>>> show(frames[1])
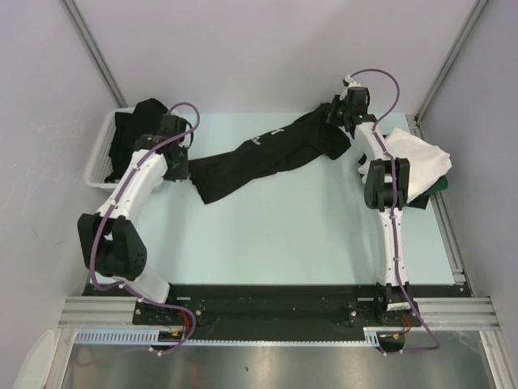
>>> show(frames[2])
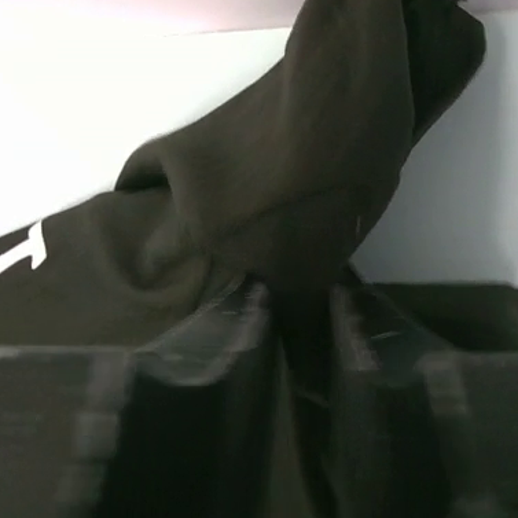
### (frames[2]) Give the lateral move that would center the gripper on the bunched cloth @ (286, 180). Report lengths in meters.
left by 0.004

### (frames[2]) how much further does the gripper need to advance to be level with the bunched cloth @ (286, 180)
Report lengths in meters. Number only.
0.010

